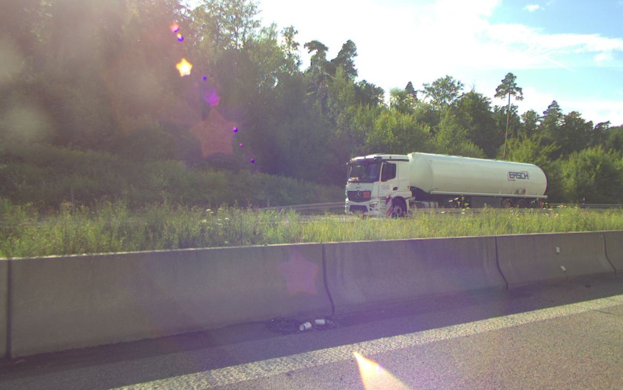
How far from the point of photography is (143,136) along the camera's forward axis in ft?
88.4

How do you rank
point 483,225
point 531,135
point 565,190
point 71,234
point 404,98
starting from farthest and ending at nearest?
point 404,98 > point 565,190 > point 531,135 > point 483,225 > point 71,234

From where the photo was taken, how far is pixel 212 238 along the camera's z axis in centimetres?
559

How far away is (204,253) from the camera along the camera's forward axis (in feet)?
16.4

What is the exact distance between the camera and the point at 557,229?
911cm

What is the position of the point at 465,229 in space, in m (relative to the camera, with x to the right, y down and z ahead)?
(2.58, 0.57, 8.05)

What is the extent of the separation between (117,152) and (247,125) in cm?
1890

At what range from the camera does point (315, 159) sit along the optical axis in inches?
1795

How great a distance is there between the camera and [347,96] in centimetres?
5646

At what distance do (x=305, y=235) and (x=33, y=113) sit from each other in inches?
1308

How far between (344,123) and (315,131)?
5.90 m

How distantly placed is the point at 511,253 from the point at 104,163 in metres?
24.4

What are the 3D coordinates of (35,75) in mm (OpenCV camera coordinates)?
(-21032, -8743, 33366)

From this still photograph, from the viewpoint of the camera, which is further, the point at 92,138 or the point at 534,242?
the point at 92,138

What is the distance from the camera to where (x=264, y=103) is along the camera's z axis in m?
50.3

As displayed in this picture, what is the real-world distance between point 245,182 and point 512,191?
54.9 ft

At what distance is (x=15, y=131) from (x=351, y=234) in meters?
31.7

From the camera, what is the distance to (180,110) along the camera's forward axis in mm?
41740

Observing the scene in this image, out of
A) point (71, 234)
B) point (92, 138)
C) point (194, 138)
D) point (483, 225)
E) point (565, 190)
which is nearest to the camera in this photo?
point (71, 234)

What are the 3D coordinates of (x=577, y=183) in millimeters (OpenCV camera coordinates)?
(28731, -1156, 52955)

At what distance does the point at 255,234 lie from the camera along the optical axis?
637 centimetres

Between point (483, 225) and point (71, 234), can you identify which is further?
point (483, 225)

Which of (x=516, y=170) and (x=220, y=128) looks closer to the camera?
(x=516, y=170)
